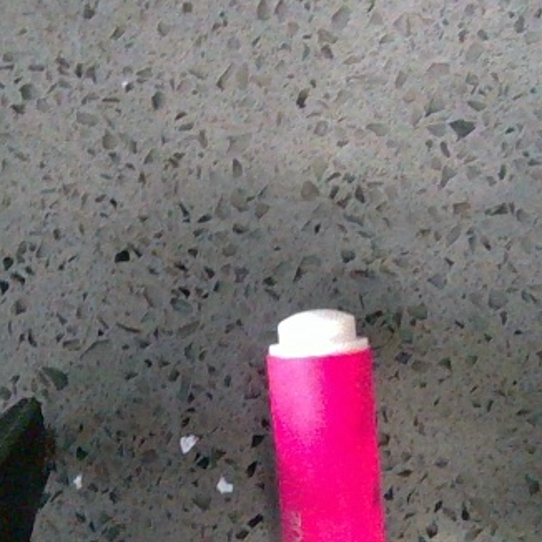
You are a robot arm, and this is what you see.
Depth aside, aligning with the pink pen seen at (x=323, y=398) needs a move of 0.002 m right and 0.008 m up.
Measured from the camera, the pink pen is 0.093 m away.
